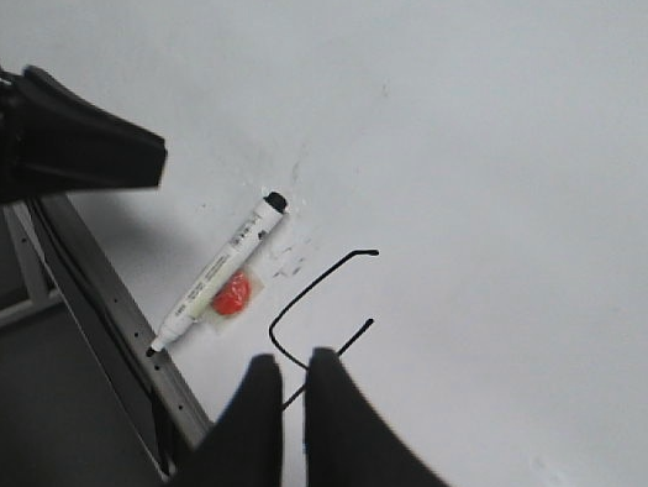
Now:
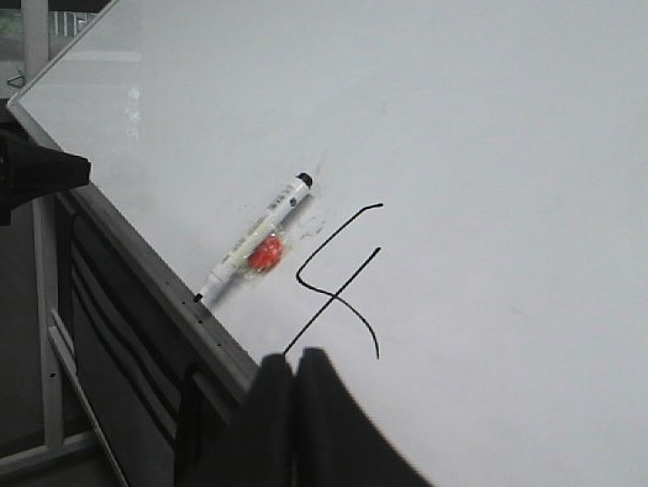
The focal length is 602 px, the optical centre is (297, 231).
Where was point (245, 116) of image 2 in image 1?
[200, 64]
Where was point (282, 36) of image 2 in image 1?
out of view
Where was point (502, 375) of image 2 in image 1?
out of view
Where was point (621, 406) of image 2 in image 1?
out of view
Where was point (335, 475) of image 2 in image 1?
on the gripper
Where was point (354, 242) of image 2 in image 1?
[341, 301]
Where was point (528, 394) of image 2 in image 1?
out of view
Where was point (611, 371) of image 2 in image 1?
out of view
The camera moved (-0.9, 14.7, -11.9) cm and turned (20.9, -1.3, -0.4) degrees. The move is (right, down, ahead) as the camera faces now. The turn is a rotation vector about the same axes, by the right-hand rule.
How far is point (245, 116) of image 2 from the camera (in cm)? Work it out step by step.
Match in image 1: (200, 64)
Lens distortion: small
Corrected for the turn = (200, 64) rotated by (-20.9, 1.3, 0.4) degrees = (217, 287)
Parallax in y = 287 − 116 = 171 px
Pixels from centre = 287 − 231 = 56 px
Depth = (focal length × move down − pixels from centre × move ahead) ÷ parallax = (602 × 14.7 − 56 × (-11.9)) ÷ 171 = (8849.4 − (-666.4)) ÷ 171 = 9515.8 ÷ 171 = 55.6 cm
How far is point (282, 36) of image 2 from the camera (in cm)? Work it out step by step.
Match in image 1: out of view, so can't triangulate
Estimated depth ≈ 59.6 cm
